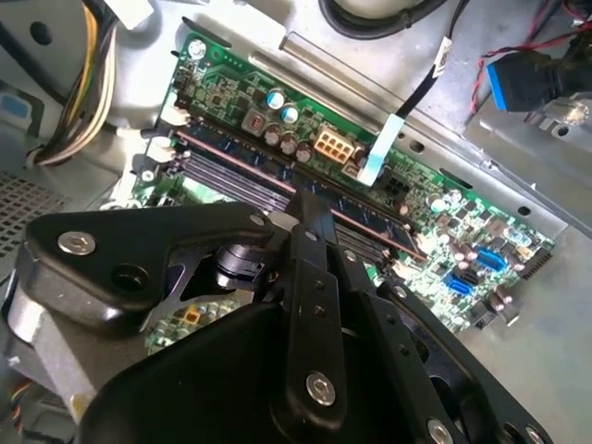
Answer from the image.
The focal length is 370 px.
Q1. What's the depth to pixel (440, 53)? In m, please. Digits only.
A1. 0.169

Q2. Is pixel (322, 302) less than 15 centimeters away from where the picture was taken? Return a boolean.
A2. True

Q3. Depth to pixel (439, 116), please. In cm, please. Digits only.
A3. 20.1

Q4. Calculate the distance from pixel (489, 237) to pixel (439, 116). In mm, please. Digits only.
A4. 81

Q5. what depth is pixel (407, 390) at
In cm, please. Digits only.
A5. 6.9

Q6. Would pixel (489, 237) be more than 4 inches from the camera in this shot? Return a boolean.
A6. True

